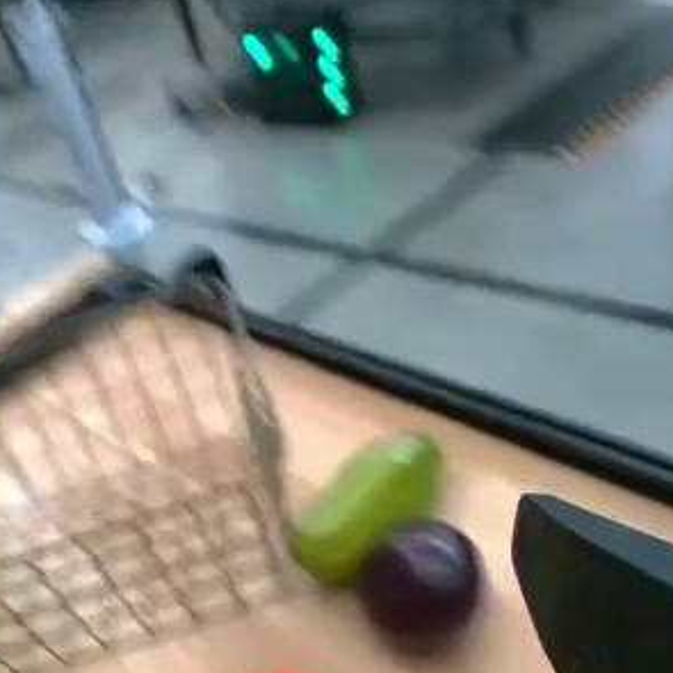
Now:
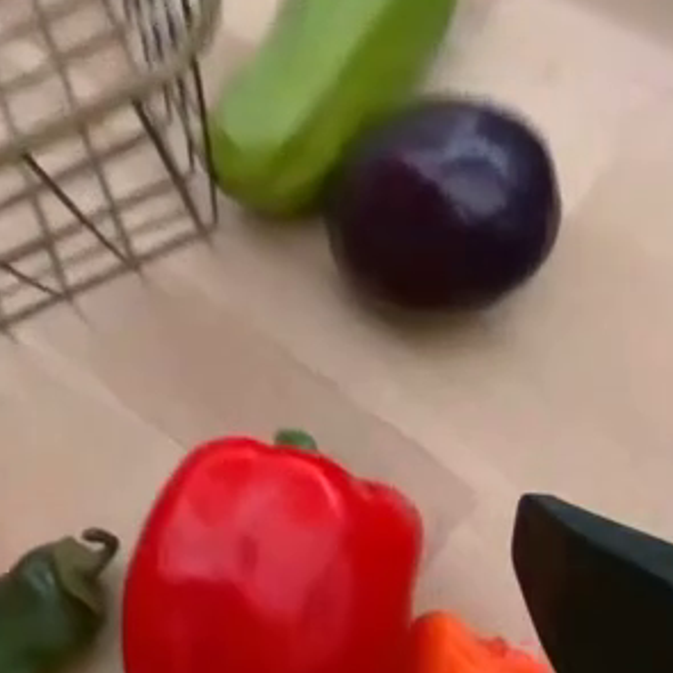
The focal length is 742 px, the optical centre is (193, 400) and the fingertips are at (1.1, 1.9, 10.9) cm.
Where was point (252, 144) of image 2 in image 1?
[312, 535]
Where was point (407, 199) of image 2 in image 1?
[394, 566]
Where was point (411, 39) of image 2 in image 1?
[411, 491]
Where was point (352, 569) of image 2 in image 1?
out of view
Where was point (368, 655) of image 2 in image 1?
out of view
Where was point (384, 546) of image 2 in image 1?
out of view
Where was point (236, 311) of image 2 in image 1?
[305, 644]
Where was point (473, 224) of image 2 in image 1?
[429, 581]
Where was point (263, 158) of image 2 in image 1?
[318, 543]
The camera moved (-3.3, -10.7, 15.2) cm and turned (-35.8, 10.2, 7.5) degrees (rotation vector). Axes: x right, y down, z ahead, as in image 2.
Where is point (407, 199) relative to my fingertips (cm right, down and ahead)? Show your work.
Match in image 1: (394, 566)
Lens distortion: small
Corrected for the turn = (394, 566) rotated by (35.8, -10.2, -7.5) degrees = (251, 64)
Disparity in x = 251 - 407 = -156 px
Pixels from centre = 251 - 193 = 58 px
Depth = (focal length · move right - pixels from centre · move ahead) / disparity = (742 · (-3.3) - 58 · 15.2) / (-156) = (-2448.6 - 881.6) / (-156) = -3330.2 / (-156) = 21.3 cm
Right of the camera = (x - centre x) · depth / focal length = (407 - 193) · 21.3 / 742 = 6.1 cm
Down from the camera = (y - centre y) · depth / focal length = (199 - 400) · 21.3 / 742 = -5.8 cm
Offset = (right, down, depth) - fingertips = (6.1, -5.8, 21.3) - (1.1, 1.9, 10.9) = (5.0, -7.7, 10.4) cm
Is that point where the fingertips would close? no
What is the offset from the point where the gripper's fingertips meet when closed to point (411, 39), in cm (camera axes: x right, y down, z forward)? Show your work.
Match in image 1: (411, 491)
Lens distortion: small
Corrected for the turn = (411, 491) rotated by (35.8, -10.2, -7.5) degrees = (267, -27)
Disparity in x = 267 - 411 = -144 px
Pixels from centre = 267 - 193 = 74 px
Depth = (focal length · move right - pixels from centre · move ahead) / disparity = (742 · (-3.3) - 74 · 15.2) / (-144) = (-2448.6 - 1124.8) / (-144) = -3573.4 / (-144) = 24.8 cm
Right of the camera ≈ 7.4 cm
Down from the camera ≈ -12.2 cm
Offset = (right, down, depth) - fingertips = (7.4, -12.2, 24.8) - (1.1, 1.9, 10.9) = (6.3, -14.1, 13.9) cm
Is that point where the fingertips would close? no
